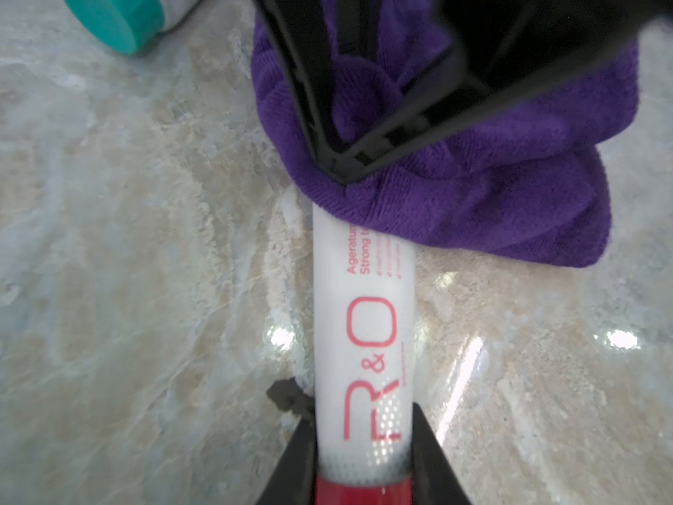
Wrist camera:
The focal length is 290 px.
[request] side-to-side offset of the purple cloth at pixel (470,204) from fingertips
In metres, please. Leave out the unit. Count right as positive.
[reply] 0.037
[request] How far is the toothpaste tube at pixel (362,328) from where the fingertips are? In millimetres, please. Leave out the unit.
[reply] 32
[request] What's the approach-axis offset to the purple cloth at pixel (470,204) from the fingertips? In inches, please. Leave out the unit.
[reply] 1.4
